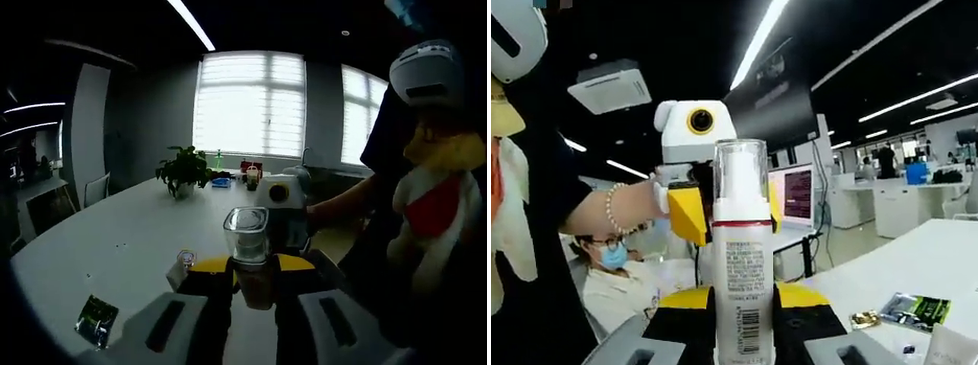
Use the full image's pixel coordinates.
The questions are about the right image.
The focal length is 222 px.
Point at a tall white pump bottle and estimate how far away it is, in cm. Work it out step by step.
Position in the image: (742, 282)
Edge pixels: (714, 255), (772, 255)
Span in pixels = 772 - 714 = 58 px
Actual span ≈ 2.7 cm
Distance from the camera = focal length · actual span / span in pixels = 222 · 2.7 / 58 = 10.3 cm
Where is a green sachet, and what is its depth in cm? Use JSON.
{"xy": [915, 310], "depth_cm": 31.8}
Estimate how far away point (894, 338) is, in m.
0.27
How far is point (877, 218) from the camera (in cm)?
268.8
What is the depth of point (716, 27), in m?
1.94
